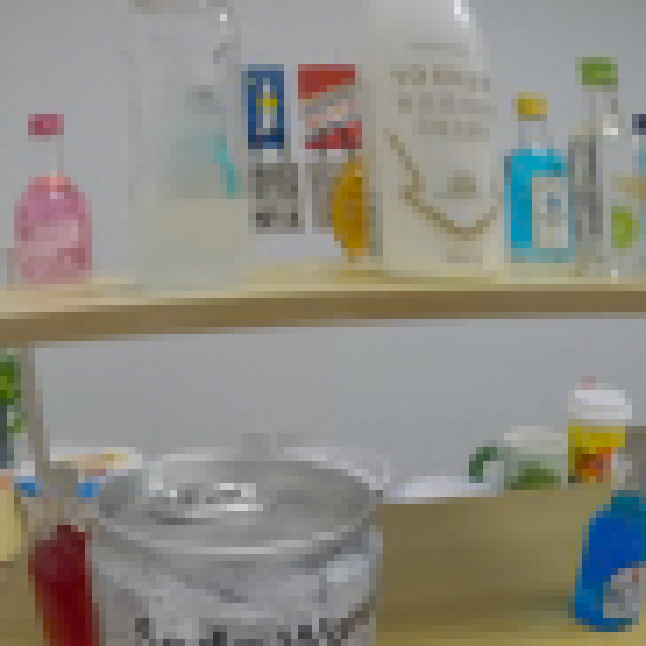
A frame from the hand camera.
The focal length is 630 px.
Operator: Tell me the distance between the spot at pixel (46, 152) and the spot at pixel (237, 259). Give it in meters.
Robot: roughly 0.171 meters
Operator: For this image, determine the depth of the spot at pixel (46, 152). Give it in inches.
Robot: The spot at pixel (46, 152) sits about 12.3 inches away.
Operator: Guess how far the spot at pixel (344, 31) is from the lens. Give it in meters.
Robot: Somewhere near 1.958 meters.
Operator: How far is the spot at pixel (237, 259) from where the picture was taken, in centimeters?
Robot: Maybe 21.6 centimeters.
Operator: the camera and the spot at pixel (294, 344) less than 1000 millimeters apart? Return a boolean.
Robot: False
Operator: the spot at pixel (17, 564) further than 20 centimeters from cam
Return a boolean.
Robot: True
